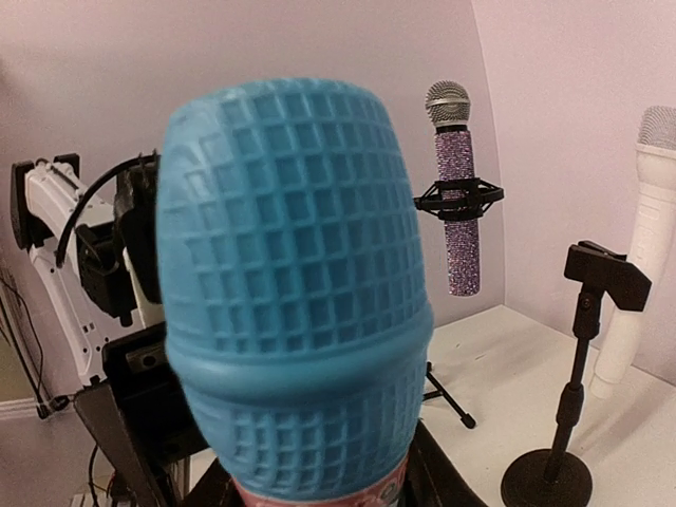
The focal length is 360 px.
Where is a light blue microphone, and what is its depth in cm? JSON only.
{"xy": [299, 312], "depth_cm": 4.8}
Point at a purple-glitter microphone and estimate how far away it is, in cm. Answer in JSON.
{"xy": [447, 105], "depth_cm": 34.4}
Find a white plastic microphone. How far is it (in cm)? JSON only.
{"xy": [611, 364], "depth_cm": 22.0}
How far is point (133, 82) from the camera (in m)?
0.51
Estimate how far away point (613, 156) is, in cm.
46.0
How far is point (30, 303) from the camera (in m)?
0.52
